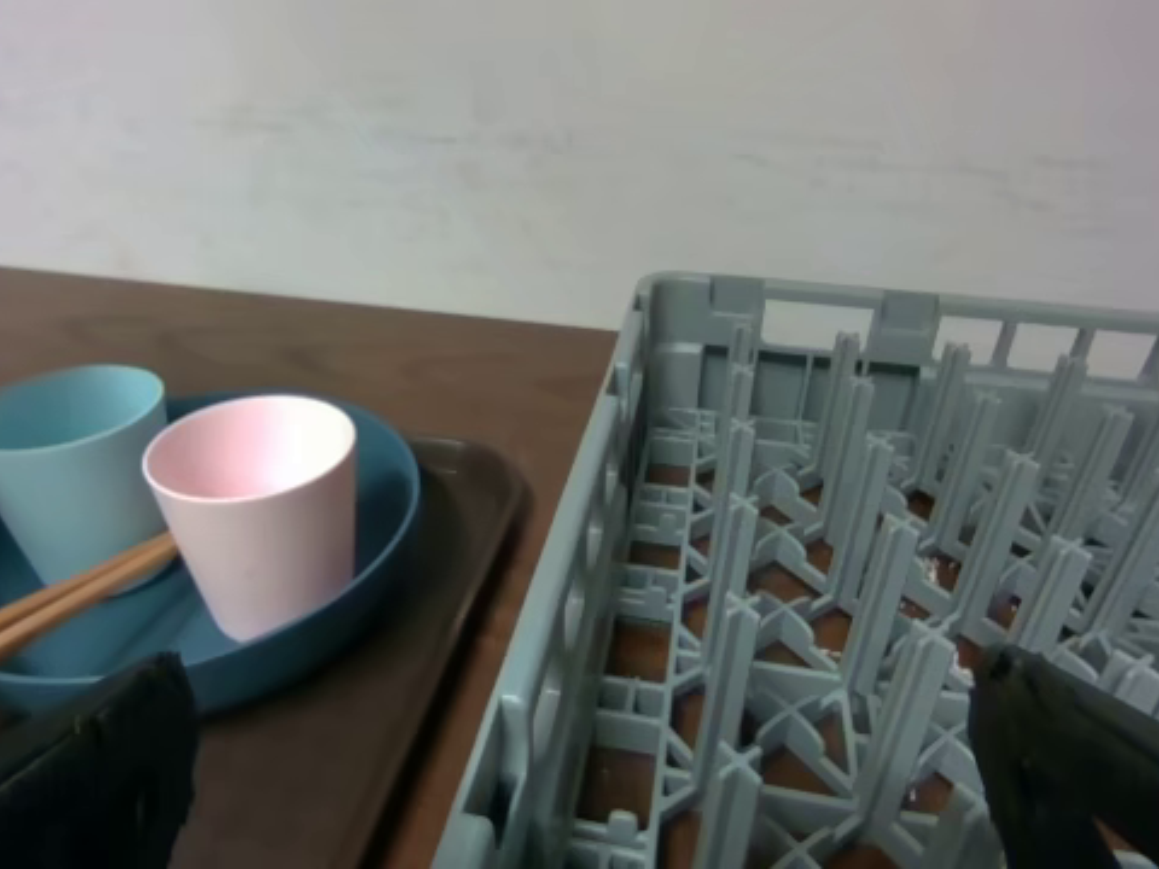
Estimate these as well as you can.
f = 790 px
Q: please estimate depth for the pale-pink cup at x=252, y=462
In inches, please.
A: around 12.8 in
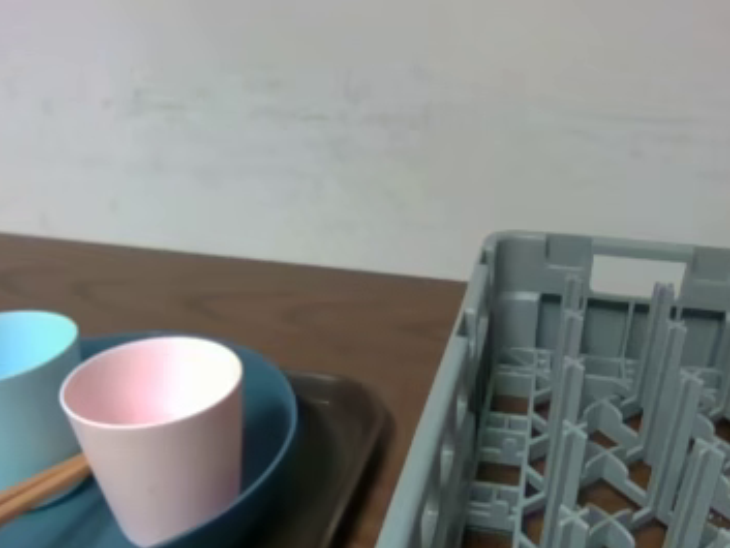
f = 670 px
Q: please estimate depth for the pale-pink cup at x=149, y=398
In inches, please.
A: around 12.7 in
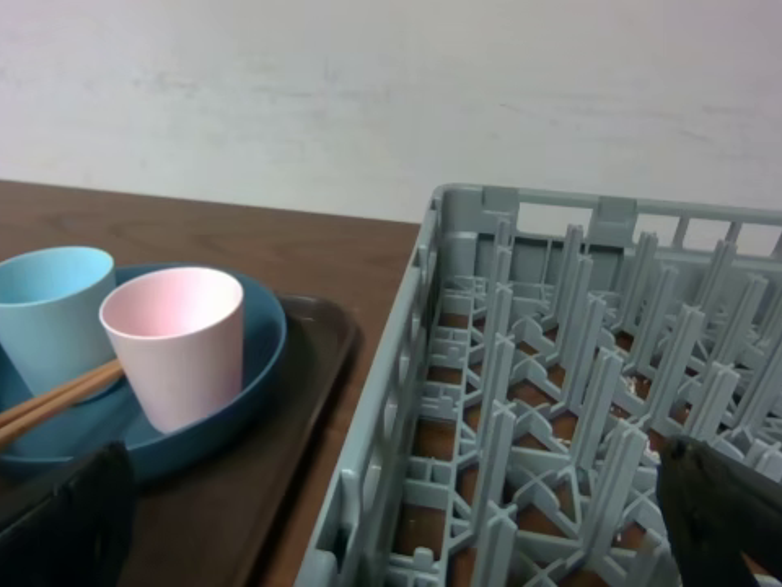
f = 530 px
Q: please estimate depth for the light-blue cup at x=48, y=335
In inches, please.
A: around 11.7 in
